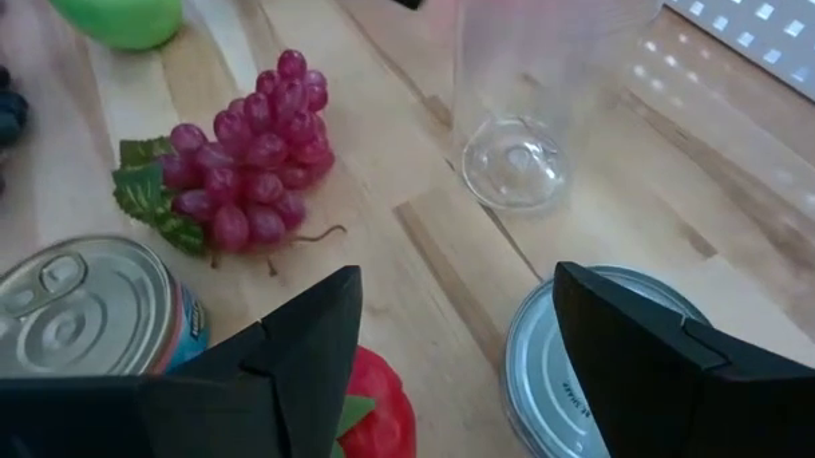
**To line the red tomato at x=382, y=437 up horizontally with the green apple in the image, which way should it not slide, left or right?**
right

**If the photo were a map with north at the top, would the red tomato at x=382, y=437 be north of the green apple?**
no

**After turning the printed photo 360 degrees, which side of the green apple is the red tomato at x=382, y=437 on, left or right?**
right

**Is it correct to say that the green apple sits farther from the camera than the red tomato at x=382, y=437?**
yes

